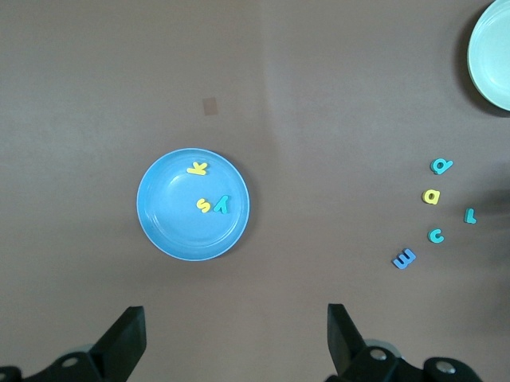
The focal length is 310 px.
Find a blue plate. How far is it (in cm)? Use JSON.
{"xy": [176, 222], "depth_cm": 56.1}
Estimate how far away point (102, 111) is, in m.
0.55
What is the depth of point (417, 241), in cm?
55.4
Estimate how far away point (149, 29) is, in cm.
53.0
